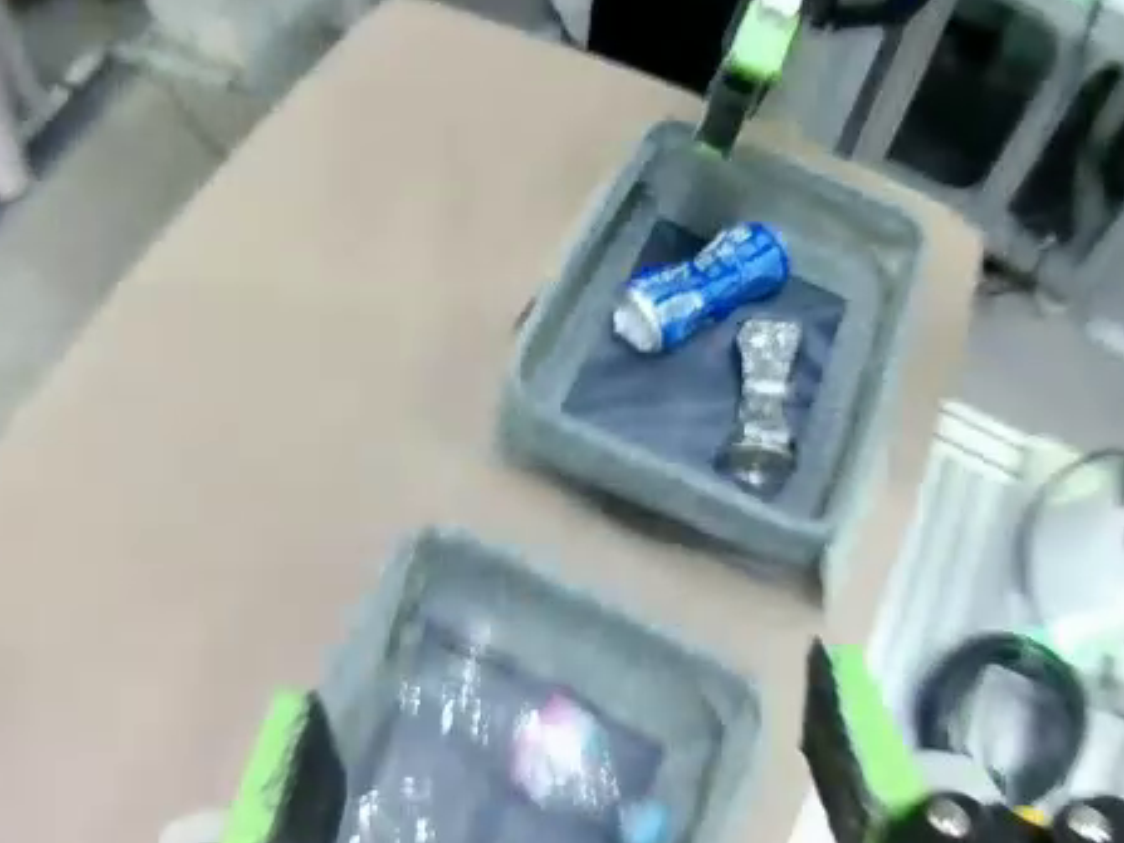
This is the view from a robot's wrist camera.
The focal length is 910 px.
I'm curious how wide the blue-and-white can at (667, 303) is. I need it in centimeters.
~4.7cm
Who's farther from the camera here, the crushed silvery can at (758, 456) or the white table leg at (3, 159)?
the white table leg
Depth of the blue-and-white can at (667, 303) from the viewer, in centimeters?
~60.5cm
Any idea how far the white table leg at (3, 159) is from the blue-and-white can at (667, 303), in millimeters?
~1760mm
